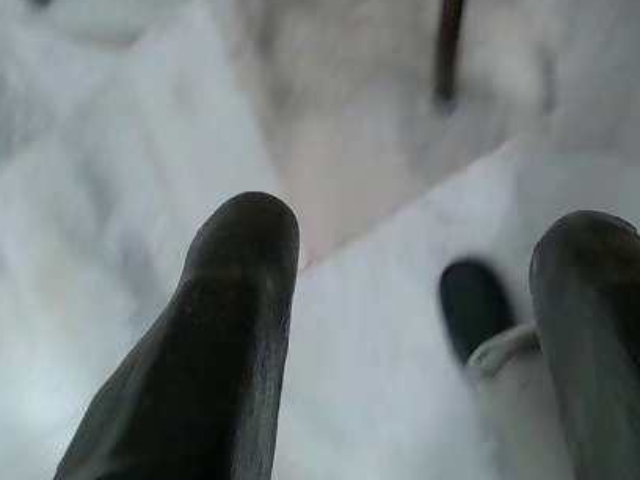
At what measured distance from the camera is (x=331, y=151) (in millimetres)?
652

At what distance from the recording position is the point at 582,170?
1.973 feet

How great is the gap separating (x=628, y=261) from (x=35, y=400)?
77.8 cm

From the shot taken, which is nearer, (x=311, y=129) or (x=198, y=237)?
(x=198, y=237)

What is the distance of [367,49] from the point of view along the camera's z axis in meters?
0.638

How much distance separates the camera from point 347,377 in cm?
66.1

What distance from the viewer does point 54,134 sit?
0.725 metres

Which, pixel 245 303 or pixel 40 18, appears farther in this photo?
pixel 40 18

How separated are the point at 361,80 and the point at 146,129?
0.789 feet

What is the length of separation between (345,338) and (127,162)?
30.4cm

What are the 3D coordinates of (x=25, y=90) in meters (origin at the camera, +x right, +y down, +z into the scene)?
(-0.330, -0.169, 0.731)

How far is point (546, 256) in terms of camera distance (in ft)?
0.330

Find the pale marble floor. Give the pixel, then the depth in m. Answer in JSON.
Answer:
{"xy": [55, 154], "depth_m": 0.725}

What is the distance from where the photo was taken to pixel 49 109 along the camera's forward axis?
72.5cm

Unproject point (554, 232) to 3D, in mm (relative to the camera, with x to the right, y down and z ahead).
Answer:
(39, -1, 103)

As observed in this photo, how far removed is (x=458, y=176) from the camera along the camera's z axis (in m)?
0.627

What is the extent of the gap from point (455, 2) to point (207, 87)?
299 mm

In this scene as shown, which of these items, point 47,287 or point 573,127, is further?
point 47,287
